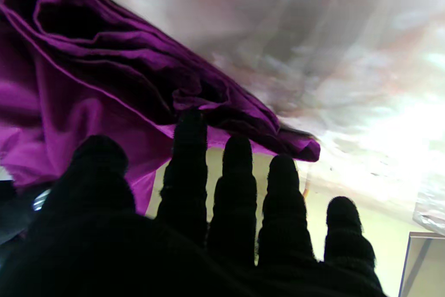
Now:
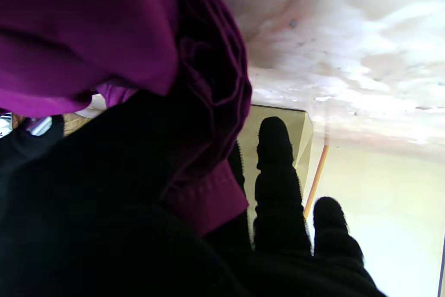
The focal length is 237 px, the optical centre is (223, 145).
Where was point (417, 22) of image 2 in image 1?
[362, 132]
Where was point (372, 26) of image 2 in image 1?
[339, 127]
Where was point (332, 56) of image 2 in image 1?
[317, 134]
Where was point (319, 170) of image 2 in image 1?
hidden
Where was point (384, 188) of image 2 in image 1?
hidden
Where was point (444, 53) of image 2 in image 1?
[380, 148]
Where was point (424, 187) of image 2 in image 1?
[386, 240]
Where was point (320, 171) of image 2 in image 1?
hidden
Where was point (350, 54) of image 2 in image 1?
[327, 136]
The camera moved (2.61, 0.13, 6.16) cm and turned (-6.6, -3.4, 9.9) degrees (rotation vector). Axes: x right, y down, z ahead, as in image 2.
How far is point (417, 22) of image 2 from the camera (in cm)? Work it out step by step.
Match in image 1: (362, 132)
Lens distortion: small
Corrected for the turn = (362, 132) rotated by (6.6, 3.4, -9.9) degrees = (377, 77)
Disparity in y = 77 - 22 = 55 px
Pixels from centre = 77 - 145 = -68 px
Depth = (focal length · move down - pixels from centre · move ahead) / disparity = (237 · 0.13 - (-68) · 6.16) / 55 = (30.81 - (-418.88)) / 55 = 449.69 / 55 = 8.2 cm
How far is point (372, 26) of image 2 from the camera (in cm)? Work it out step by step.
Match in image 1: (339, 127)
Lens distortion: small
Corrected for the turn = (339, 127) rotated by (6.6, 3.4, -9.9) degrees = (352, 76)
Disparity in y = 76 - 26 = 50 px
Pixels from centre = 76 - 145 = -69 px
Depth = (focal length · move down - pixels from centre · move ahead) / disparity = (237 · 0.13 - (-69) · 6.16) / 50 = (30.81 - (-425.04)) / 50 = 455.85 / 50 = 9.1 cm
